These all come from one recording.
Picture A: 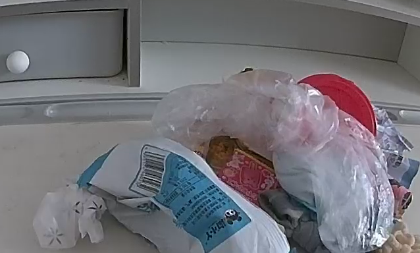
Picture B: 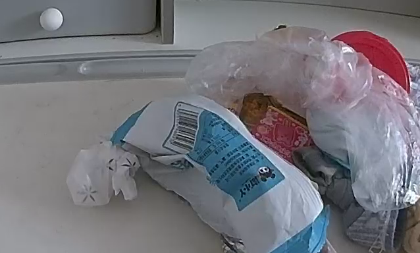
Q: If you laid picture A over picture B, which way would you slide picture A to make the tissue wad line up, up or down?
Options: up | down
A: up
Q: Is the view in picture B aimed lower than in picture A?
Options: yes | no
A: yes
